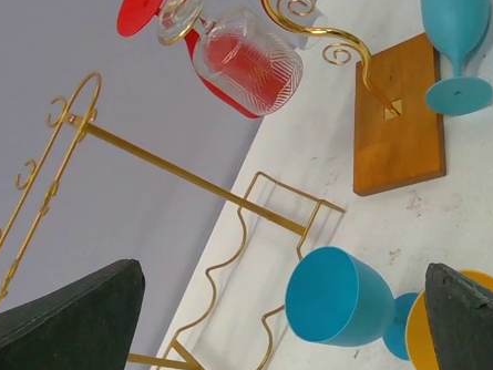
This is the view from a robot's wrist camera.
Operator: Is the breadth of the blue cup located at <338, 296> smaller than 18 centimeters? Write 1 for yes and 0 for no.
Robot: 1
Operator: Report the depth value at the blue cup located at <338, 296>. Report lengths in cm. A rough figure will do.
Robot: That's 47 centimeters.
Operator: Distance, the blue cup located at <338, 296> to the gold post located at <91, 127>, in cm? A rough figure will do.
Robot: Roughly 29 centimeters.
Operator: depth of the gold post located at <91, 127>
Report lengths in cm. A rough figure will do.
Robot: 46 centimeters.
